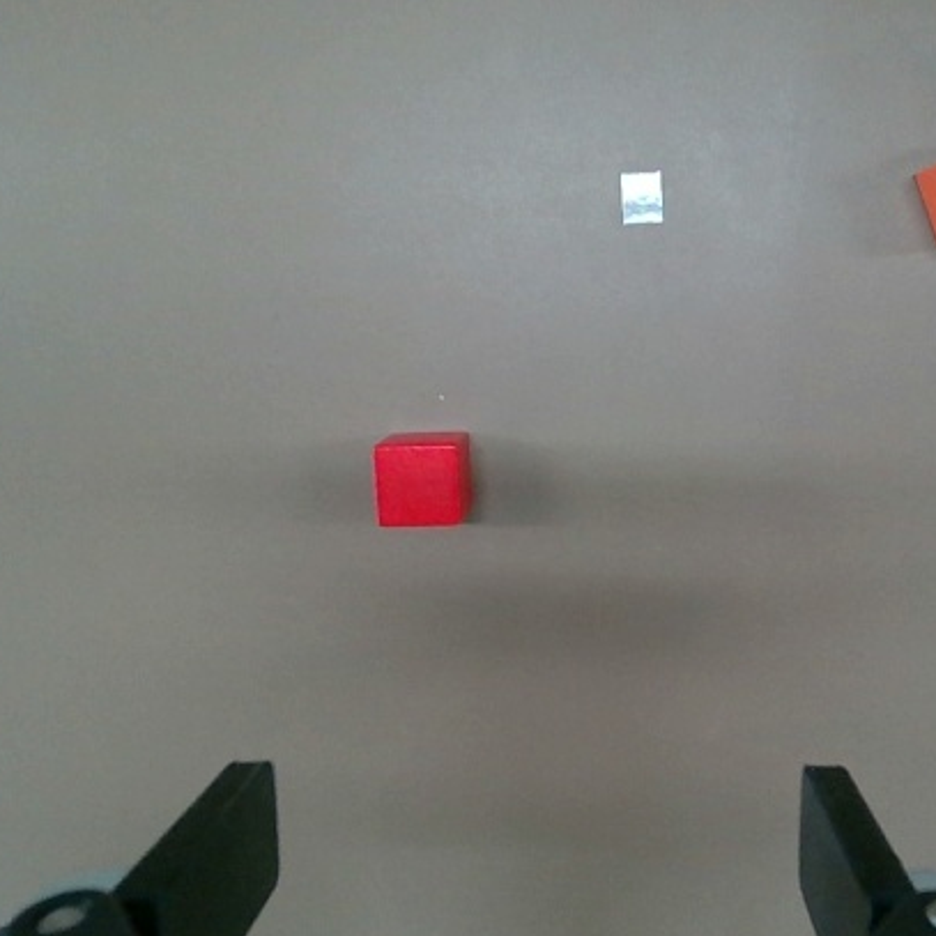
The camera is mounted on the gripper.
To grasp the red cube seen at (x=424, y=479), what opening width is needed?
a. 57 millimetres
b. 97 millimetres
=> a
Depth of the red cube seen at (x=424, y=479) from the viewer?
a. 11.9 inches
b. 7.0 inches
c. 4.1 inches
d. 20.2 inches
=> d
